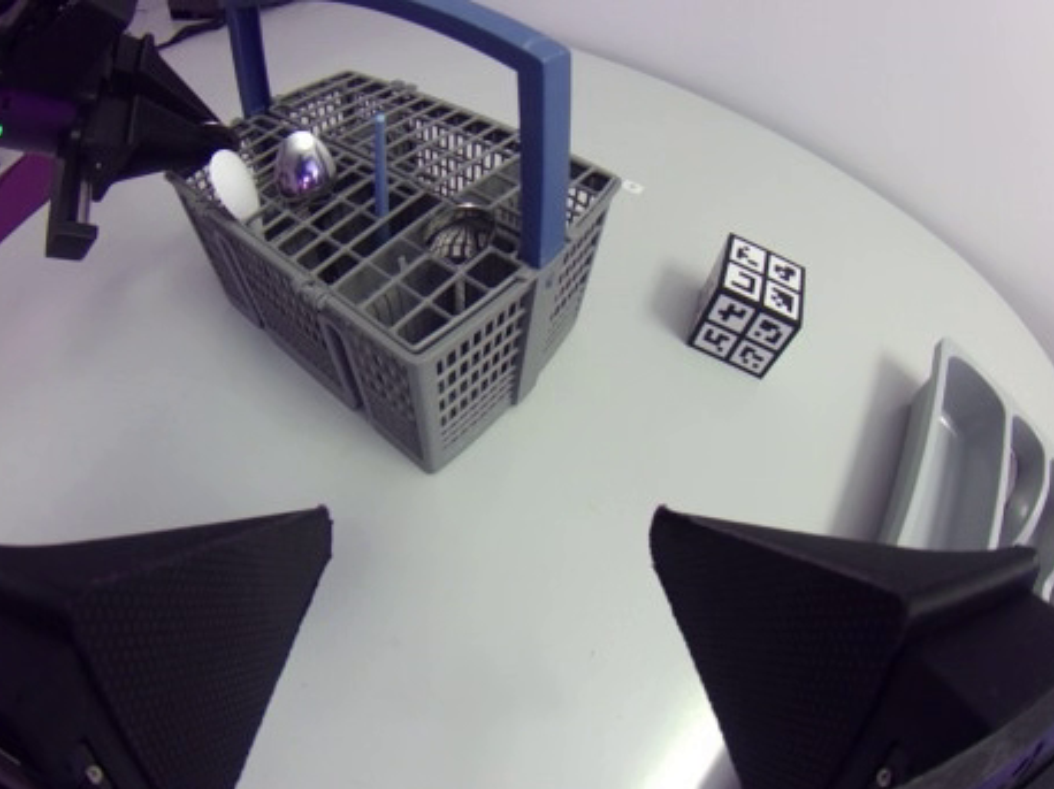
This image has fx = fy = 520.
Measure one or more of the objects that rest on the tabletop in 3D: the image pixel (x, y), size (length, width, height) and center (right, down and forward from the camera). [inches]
black and white cube: [751, 307], [2.6, 2.4, 2.4], [5.7, -2.1, 12.9] in

